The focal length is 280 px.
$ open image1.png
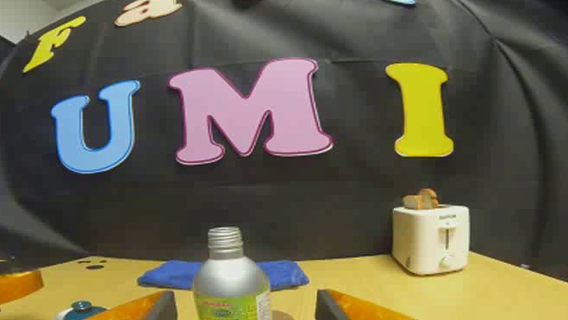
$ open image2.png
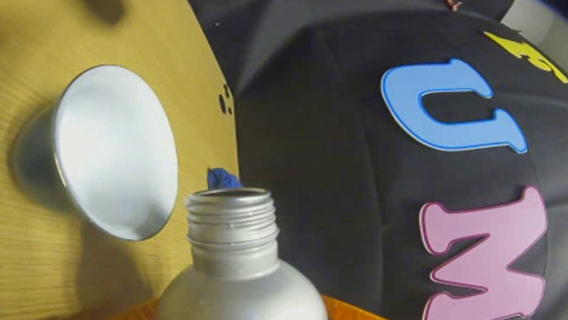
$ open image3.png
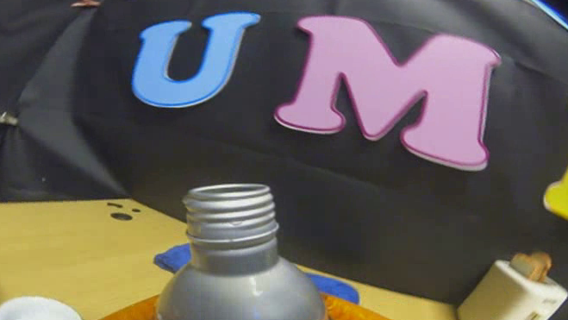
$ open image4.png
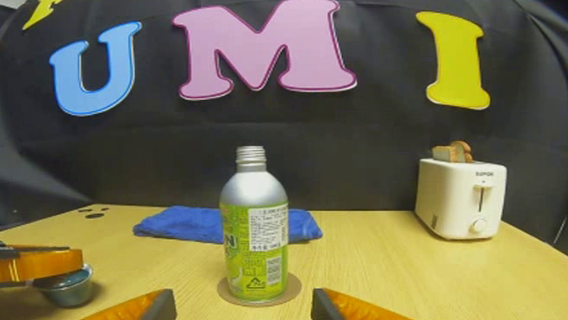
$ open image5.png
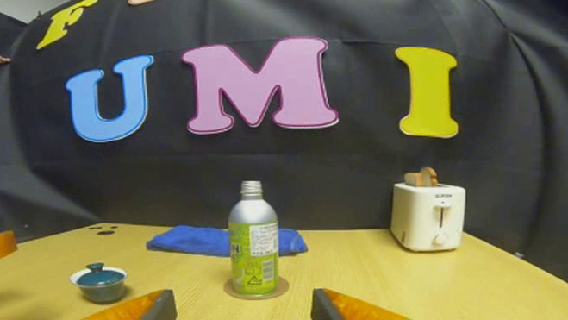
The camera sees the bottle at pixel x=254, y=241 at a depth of 12.7 inches.
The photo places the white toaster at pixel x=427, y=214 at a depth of 18.7 inches.
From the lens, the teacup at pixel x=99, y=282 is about 10.4 inches away.
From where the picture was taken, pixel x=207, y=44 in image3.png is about 22.4 inches away.
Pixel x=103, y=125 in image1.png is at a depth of 25.9 inches.
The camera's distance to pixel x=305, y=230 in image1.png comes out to 25.2 inches.
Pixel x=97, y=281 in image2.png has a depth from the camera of 3.9 inches.
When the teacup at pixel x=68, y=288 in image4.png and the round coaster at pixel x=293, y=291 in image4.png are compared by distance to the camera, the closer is the teacup.
